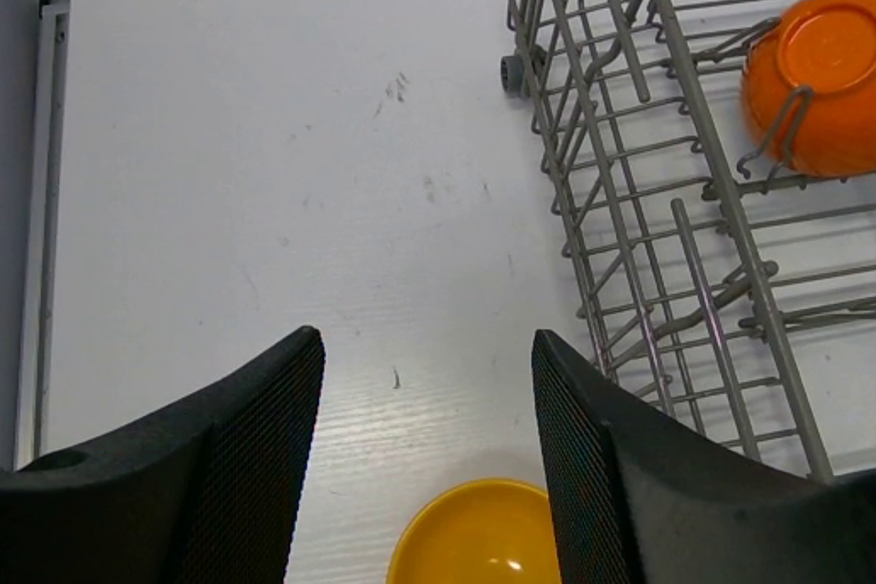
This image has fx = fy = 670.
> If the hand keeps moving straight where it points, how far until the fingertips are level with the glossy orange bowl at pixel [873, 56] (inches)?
9.3 in.
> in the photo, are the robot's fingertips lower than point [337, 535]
No.
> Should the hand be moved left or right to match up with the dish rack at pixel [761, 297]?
Right.
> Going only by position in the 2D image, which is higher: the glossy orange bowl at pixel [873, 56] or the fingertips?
The glossy orange bowl at pixel [873, 56].
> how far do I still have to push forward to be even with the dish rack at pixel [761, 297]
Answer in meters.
0.037 m.
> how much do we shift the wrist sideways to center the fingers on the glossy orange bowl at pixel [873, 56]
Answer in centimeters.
23.2 cm right.
